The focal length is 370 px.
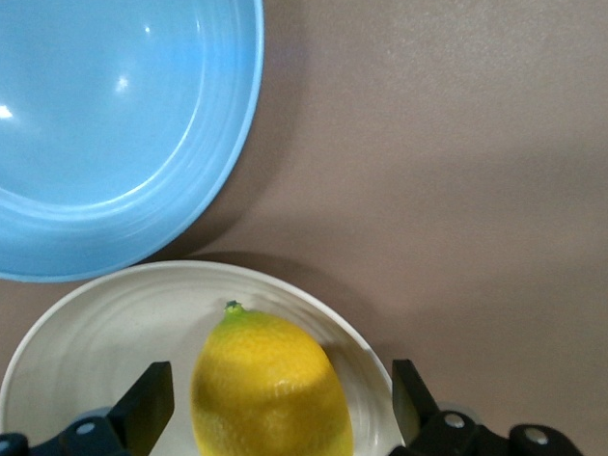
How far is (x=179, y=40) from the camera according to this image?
155 millimetres

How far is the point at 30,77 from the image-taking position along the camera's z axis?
0.17 m

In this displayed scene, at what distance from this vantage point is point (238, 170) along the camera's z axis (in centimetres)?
16.9

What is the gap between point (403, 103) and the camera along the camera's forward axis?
158 millimetres

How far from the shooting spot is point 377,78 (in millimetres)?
157

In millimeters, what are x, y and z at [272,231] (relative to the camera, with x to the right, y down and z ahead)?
(-15, 2, 174)

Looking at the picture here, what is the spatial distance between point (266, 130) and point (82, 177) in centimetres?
8.9

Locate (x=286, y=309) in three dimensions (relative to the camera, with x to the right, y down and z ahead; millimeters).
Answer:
(-8, 38, 175)

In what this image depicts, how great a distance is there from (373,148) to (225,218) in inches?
2.92

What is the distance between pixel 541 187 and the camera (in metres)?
0.16

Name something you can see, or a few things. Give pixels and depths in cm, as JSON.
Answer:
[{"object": "lemon", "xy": [266, 383], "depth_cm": 14.0}]

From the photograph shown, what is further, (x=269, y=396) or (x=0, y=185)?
(x=0, y=185)

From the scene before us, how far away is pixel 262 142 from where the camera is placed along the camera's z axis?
0.544ft

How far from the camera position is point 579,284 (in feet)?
0.56

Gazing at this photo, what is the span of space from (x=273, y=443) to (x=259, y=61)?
14.0 centimetres

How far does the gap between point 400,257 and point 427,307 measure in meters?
0.03

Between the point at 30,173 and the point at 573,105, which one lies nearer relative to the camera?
the point at 573,105

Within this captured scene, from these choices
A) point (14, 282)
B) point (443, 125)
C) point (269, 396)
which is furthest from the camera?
point (14, 282)
